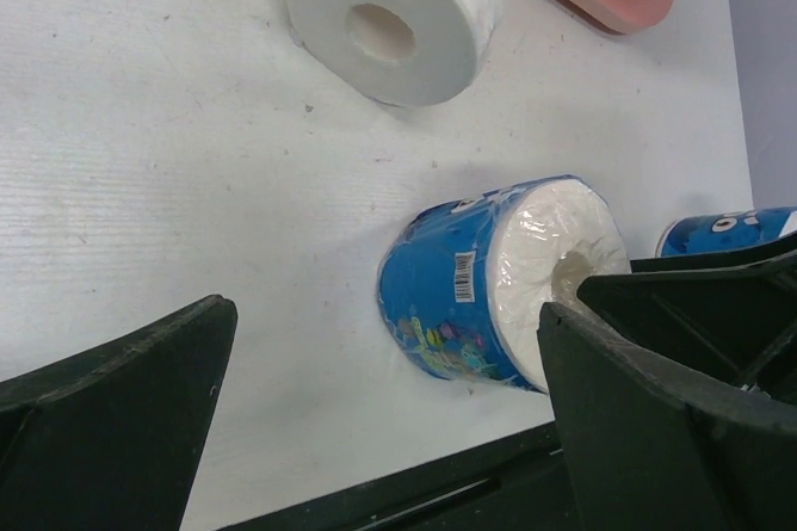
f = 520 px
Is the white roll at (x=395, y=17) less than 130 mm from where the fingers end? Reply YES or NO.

NO

